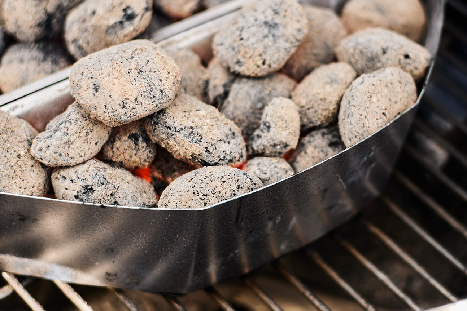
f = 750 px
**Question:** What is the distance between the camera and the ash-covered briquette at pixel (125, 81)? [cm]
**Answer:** about 36 cm

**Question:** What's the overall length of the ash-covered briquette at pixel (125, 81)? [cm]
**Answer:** about 5 cm

